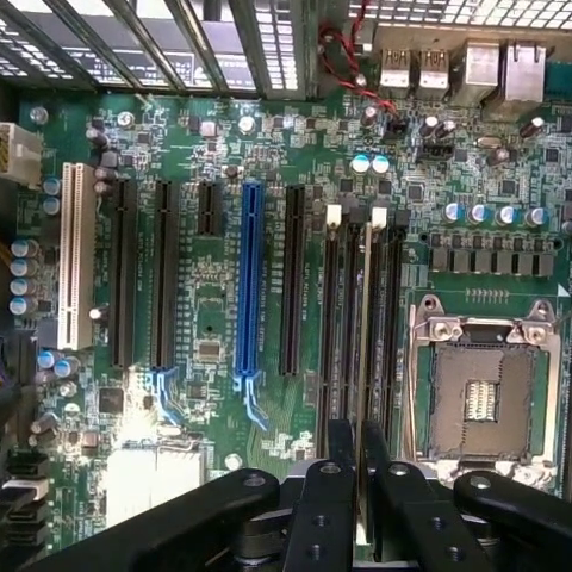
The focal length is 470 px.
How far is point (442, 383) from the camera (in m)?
0.230
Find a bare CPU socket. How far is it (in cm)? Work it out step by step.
Pixel: (484, 400)
Edge pixels: (477, 459), (486, 345)
Apparent size = sqrt((486 - 477)^2 + (459 - 345)^2) = 114 px
Real size ≈ 5.7 cm
Distance from the camera = focal length * real size / apparent size = 470 * 5.7 / 114 = 23.5 cm
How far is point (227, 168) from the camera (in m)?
0.226
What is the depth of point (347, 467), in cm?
11.1
